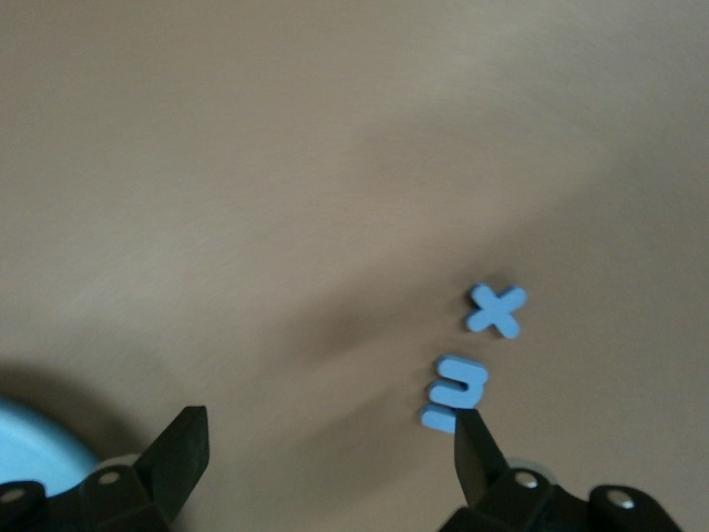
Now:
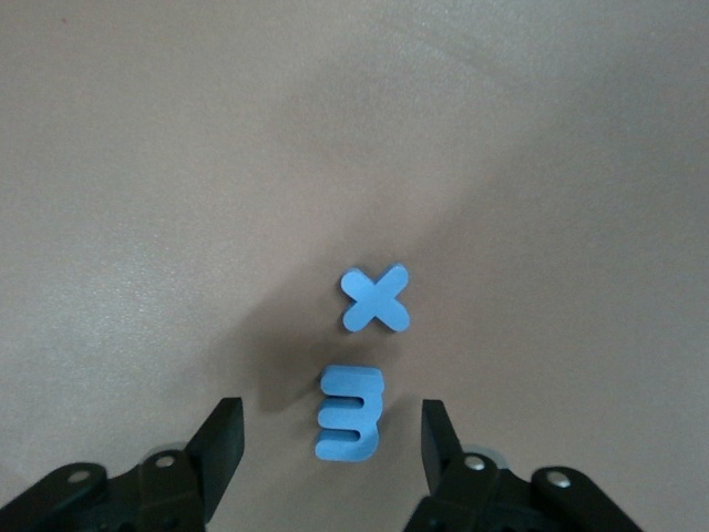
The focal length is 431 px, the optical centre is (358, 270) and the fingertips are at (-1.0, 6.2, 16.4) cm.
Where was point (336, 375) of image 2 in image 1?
[451, 362]
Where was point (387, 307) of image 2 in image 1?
[503, 318]
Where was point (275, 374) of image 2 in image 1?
[400, 353]
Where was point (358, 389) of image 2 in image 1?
[466, 376]
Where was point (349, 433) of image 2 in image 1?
[450, 410]
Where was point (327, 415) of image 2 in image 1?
[438, 392]
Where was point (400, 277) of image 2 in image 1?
[519, 297]
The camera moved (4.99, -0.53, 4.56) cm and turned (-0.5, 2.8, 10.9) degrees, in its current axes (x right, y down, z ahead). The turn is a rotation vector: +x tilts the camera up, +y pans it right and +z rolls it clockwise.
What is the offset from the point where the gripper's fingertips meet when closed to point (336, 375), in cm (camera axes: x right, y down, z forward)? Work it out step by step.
Same point in image 1: (451, 362)
Lens distortion: small
Corrected for the turn = (451, 362) rotated by (0.5, -2.8, -10.9) degrees = (444, 340)
Parallax in x = 444 − 336 = 108 px
Pixels from centre = 444 − 358 = 86 px
Depth = (focal length × move right − pixels from centre × move ahead) ÷ parallax = (431 × 4.99 − 86 × 4.56) ÷ 108 = (2150.69 − 392.16) ÷ 108 = 1758.53 ÷ 108 = 16.3 cm
Right of the camera = (x − centre x) × depth ÷ focal length = (336 − 358) × 16.3 ÷ 431 = -0.8 cm
Down from the camera = (y − centre y) × depth ÷ focal length = (375 − 270) × 16.3 ÷ 431 = 4.0 cm
Offset = (right, down, depth) − fingertips = (-0.8, 4.0, 16.3) − (-1.0, 6.2, 16.4) = (0.2, -2.2, -0.1) cm
Between the fingers? no
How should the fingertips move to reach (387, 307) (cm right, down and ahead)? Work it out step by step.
Same point in image 1: (503, 318)
Lens distortion: small
Corrected for the turn = (503, 318) rotated by (0.5, -2.8, -10.9) degrees = (486, 288)
Parallax in x = 486 − 387 = 99 px
Pixels from centre = 486 − 358 = 128 px
Depth = (focal length × move right − pixels from centre × move ahead) ÷ parallax = (431 × 4.99 − 128 × 4.56) ÷ 99 = (2150.69 − 583.68) ÷ 99 = 1567.01 ÷ 99 = 15.8 cm
Right of the camera = (x − centre x) × depth ÷ focal length = (387 − 358) × 15.8 ÷ 431 = 1.1 cm
Down from the camera = (y − centre y) × depth ÷ focal length = (307 − 270) × 15.8 ÷ 431 = 1.4 cm
Offset = (right, down, depth) − fingertips = (1.1, 1.4, 15.8) − (-1.0, 6.2, 16.4) = (2.1, -4.8, -0.6) cm
Between the fingers? no
